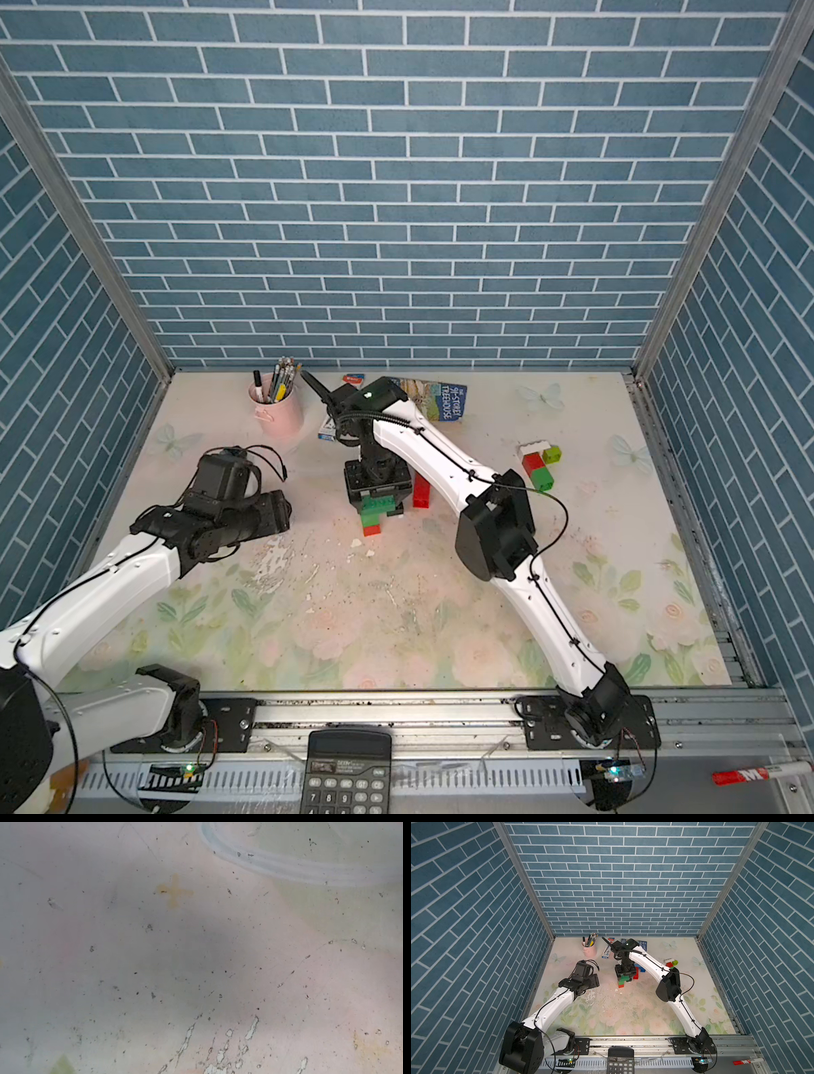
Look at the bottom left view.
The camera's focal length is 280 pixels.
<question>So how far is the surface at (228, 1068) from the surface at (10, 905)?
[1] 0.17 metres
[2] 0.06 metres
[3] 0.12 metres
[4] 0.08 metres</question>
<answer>[1] 0.17 metres</answer>
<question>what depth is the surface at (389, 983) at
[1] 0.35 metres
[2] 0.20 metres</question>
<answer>[2] 0.20 metres</answer>
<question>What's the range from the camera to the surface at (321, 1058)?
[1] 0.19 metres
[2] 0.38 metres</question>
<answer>[1] 0.19 metres</answer>
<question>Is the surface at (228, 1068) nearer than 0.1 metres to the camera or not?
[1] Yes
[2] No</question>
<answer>[2] No</answer>
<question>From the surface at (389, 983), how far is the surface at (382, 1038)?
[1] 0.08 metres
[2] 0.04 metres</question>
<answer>[2] 0.04 metres</answer>
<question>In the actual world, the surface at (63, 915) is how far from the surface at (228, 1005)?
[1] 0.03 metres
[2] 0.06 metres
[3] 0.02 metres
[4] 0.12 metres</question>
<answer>[4] 0.12 metres</answer>
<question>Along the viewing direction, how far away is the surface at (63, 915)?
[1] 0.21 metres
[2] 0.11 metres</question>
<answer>[1] 0.21 metres</answer>
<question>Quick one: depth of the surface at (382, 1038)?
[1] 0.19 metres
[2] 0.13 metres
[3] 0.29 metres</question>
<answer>[1] 0.19 metres</answer>
